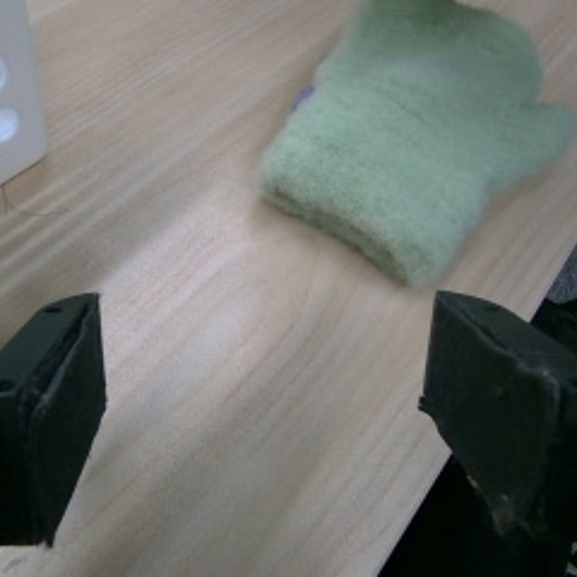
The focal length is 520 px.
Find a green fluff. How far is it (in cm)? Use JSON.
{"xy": [419, 131], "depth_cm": 15.5}
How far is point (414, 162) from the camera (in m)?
0.150
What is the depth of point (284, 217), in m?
0.157
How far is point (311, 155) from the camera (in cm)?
14.6
